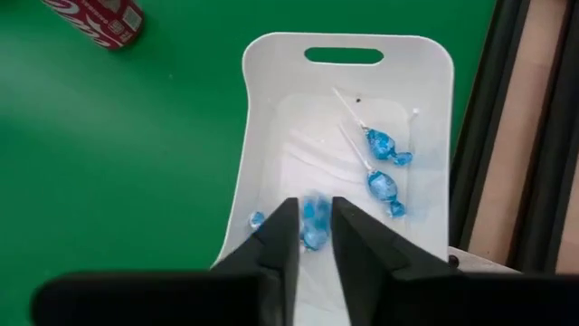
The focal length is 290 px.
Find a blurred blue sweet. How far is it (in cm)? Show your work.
Pixel: (315, 220)
Edge pixels: (315, 194), (315, 250)
Span in the image = 250 - 194 = 56 px
Actual span ~ 4.6 cm
Distance = focal length * actual span / span in the image = 290 * 4.6 / 56 = 23.8 cm
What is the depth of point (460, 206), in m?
0.23
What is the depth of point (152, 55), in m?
0.32
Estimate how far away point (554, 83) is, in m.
0.24
